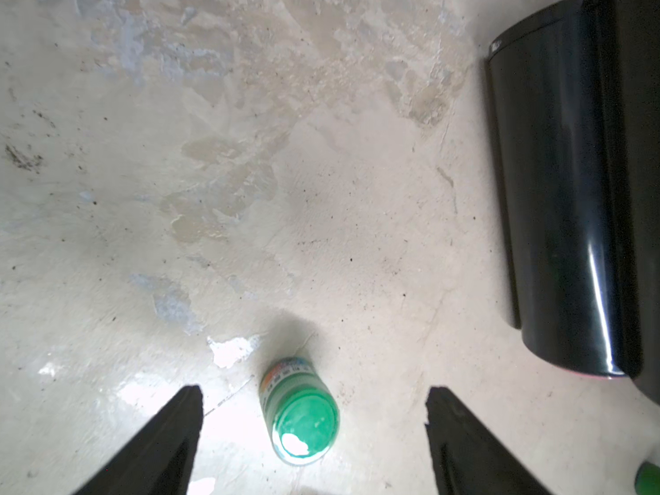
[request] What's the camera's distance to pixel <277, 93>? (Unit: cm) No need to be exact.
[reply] 15 cm
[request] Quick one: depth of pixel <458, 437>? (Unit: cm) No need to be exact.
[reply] 8 cm
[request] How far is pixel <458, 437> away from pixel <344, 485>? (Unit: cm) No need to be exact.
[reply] 14 cm
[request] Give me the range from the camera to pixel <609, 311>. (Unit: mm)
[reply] 166 mm
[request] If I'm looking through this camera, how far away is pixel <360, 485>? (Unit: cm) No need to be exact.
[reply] 19 cm
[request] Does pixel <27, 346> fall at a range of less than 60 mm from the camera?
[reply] no
